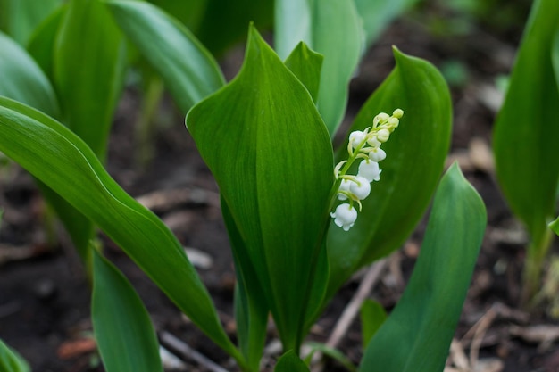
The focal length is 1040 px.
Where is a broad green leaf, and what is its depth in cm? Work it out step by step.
Position in the image: (271, 177)
Endpoints: (250, 30), (298, 343)
Apparent span = √((298 - 250)² + (343 - 30)²) = 317 px
Real span ≈ 14.5 cm
Depth = focal length × real span / apparent span = 1040 × 14.5 / 317 = 47.6 cm
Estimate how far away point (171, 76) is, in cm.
56.0
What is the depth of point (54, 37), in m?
0.655
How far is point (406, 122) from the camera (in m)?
0.529
